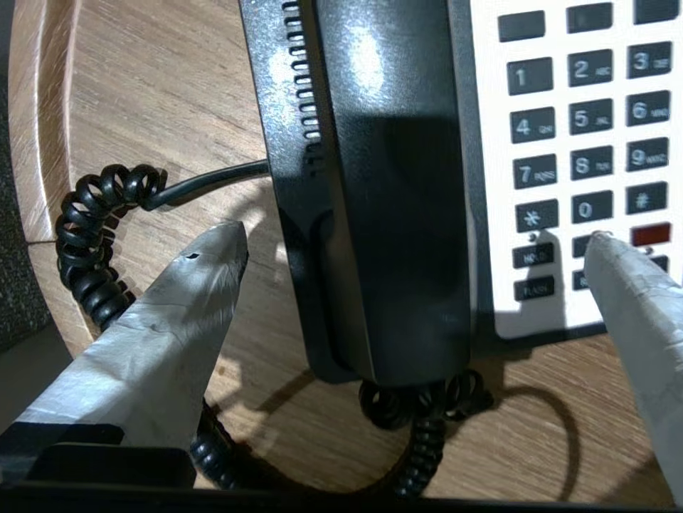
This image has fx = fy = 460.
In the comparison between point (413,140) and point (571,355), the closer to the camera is point (413,140).
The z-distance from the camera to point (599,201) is 15 cm.
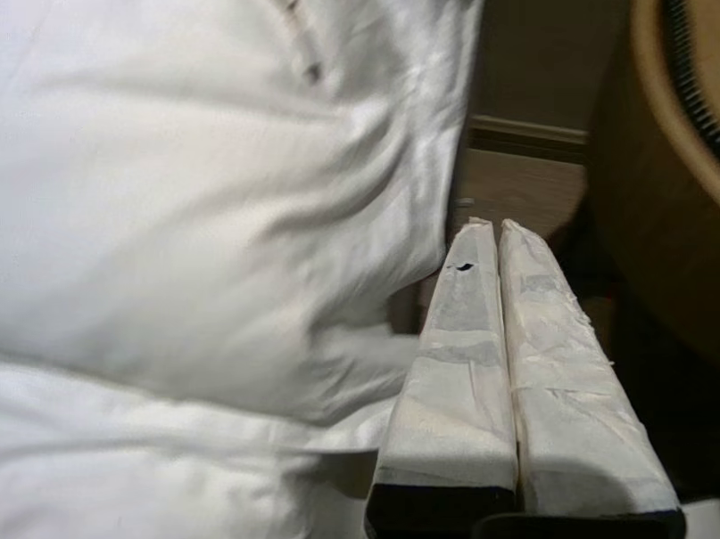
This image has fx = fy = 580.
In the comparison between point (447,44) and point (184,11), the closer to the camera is point (184,11).
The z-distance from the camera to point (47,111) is 28 cm.
